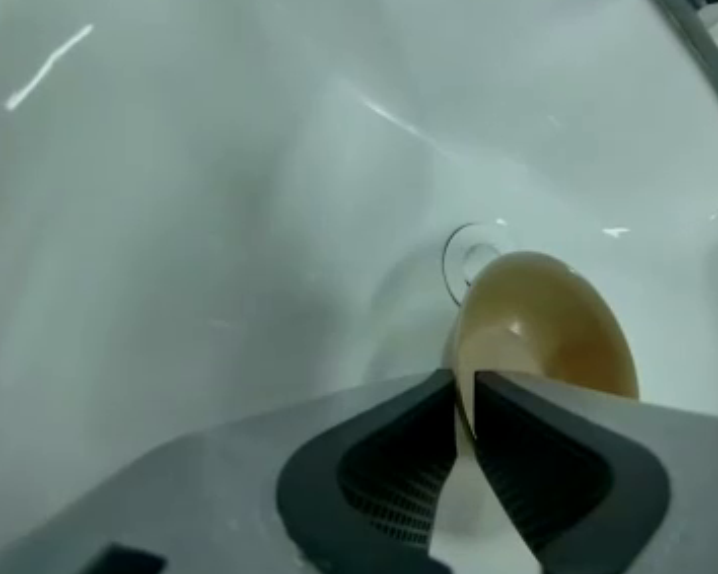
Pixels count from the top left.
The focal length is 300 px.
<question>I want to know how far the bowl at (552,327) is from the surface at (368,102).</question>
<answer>14.9 cm</answer>
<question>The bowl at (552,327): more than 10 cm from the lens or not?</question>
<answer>Yes</answer>
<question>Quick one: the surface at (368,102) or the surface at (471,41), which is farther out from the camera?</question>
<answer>The surface at (368,102)</answer>
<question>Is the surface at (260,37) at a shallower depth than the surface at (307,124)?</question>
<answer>Yes</answer>
